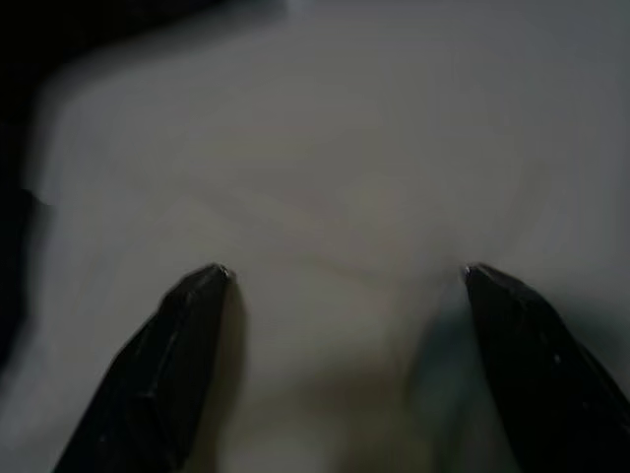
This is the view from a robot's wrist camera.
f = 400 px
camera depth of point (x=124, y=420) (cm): 6
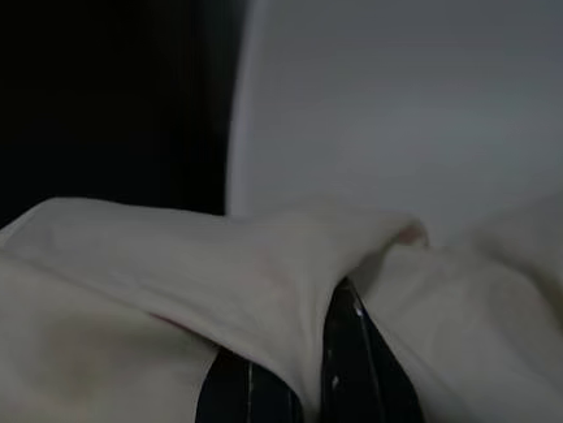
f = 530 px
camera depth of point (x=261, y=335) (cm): 8
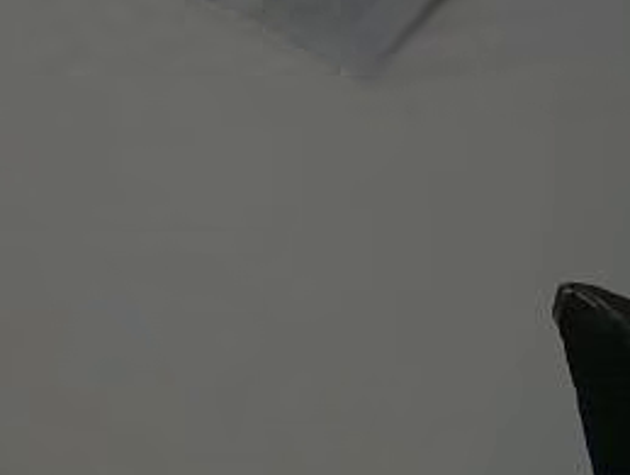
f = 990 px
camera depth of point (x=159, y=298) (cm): 29
